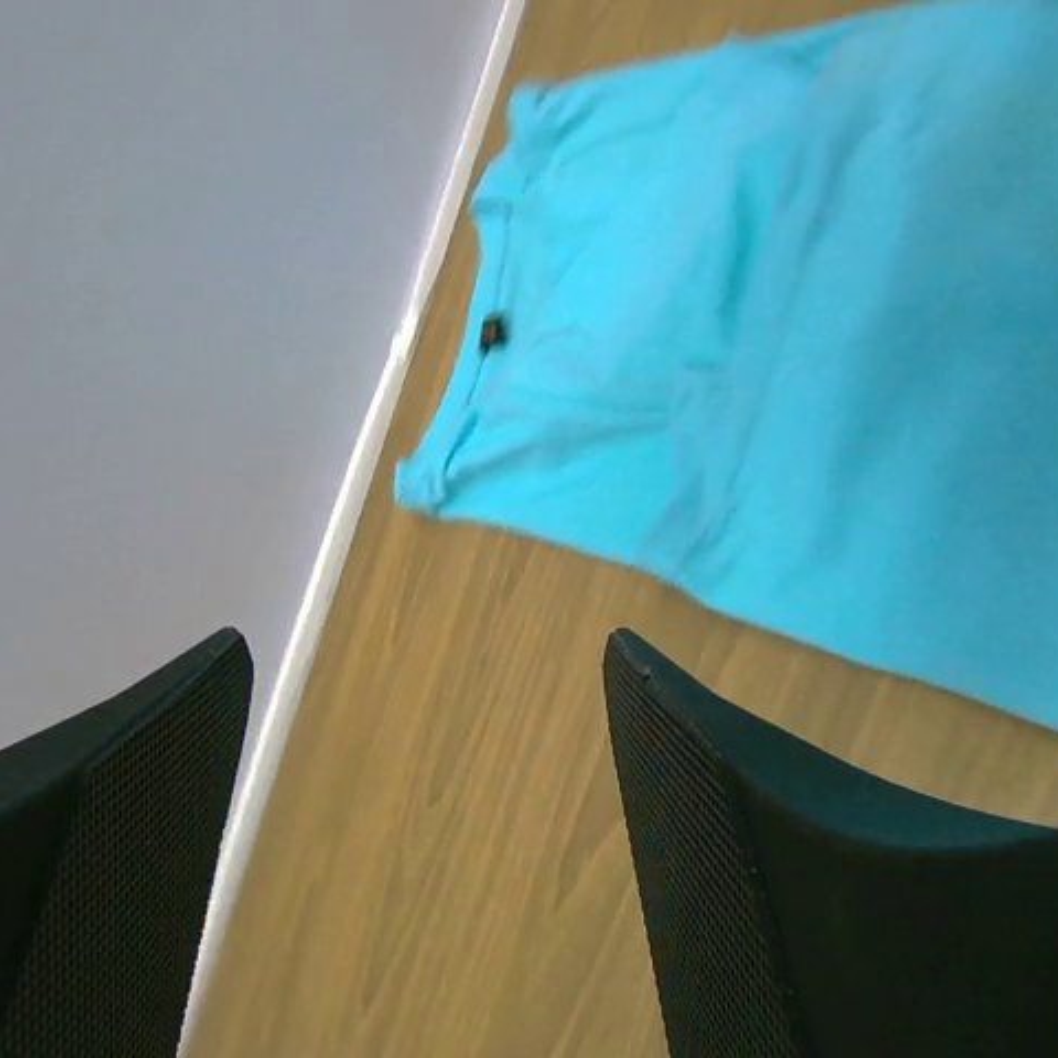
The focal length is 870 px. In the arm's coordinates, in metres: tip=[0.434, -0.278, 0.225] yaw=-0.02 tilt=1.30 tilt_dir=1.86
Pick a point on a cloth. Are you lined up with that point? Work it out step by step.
Cloth: pixel (818, 281)
Going straight down, the gripper lands at: (905, 715)
Error right in the picture ~ 0.001 m
Error up in the picture ~ 0.153 m
Picture right, in the arm's axes = (cos(yaw), sin(yaw)) = (cos(-0.02), sin(-0.02)) = (1.000, -0.020)
Picture up, in the arm's axes = (-sin(yaw), cos(yaw)) = (0.020, 1.000)
Move = error right * picture right + error up * picture up = 0.001 * (1.000, -0.020) + 0.153 * (0.020, 1.000) = (0.004, 0.153) m
New position = tip + move = (0.434, -0.278) + (0.004, 0.153) = (0.438, -0.125) m
Length of the move = sqrt(0.004**2 + 0.153**2) = 0.153 m
Lined up (within 0.02 m)? 0.153 >= 0.02, so no
